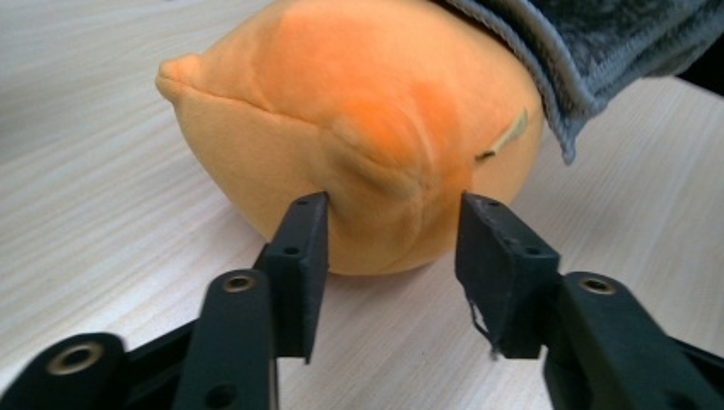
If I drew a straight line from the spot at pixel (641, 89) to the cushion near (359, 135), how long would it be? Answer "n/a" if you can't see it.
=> about 29.9 cm
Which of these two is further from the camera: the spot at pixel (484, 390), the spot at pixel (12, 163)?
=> the spot at pixel (12, 163)
